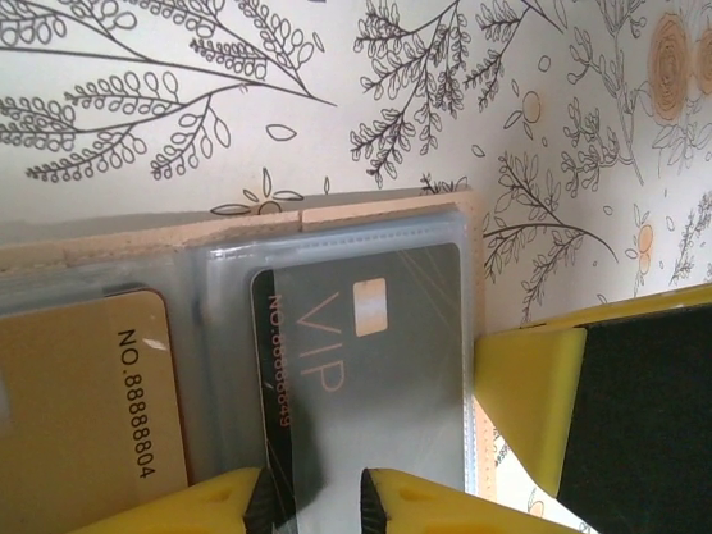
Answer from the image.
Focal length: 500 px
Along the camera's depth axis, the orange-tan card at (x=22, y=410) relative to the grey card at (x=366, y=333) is closer.
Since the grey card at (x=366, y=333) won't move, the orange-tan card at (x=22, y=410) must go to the right in the image to meet it.
